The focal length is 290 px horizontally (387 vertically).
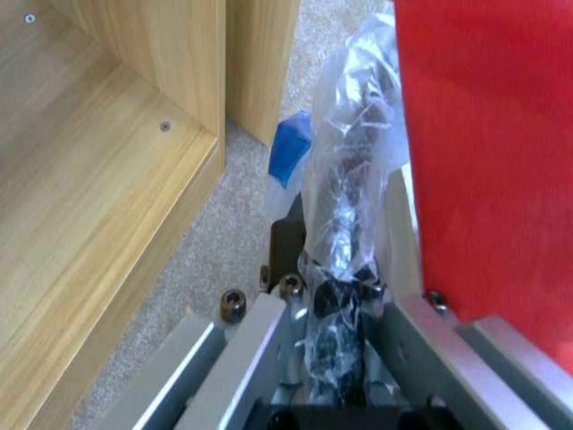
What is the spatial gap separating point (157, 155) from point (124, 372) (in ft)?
0.752

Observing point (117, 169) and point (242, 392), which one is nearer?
point (242, 392)

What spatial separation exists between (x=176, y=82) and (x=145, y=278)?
0.211 metres

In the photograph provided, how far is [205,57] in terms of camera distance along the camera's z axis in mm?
351

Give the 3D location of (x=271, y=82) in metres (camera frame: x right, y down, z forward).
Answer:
(-0.021, -0.158, 0.461)

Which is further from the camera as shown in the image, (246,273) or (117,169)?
(246,273)

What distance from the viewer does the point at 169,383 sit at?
0.225ft

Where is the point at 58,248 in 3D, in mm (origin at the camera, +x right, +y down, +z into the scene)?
(-270, 29, 343)

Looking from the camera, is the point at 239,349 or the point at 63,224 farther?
the point at 63,224

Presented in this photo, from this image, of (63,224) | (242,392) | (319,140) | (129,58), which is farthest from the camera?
(129,58)

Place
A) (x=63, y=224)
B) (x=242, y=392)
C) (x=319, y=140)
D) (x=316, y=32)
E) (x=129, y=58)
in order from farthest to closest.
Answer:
(x=316, y=32), (x=129, y=58), (x=63, y=224), (x=319, y=140), (x=242, y=392)

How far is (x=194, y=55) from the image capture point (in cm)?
35.6

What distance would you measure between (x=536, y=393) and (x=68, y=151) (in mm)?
483

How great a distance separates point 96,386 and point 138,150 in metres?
0.246

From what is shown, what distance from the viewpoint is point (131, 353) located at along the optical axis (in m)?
0.404

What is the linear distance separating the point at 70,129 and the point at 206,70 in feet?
0.680

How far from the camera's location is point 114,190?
38.5 centimetres

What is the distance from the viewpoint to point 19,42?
42.7 cm

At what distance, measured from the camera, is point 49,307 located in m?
0.320

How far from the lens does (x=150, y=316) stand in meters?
0.426

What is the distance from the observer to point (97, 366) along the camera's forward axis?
0.373 meters

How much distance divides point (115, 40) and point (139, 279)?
267 mm

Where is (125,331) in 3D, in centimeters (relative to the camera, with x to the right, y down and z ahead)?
(-22.6, 12.4, 41.1)
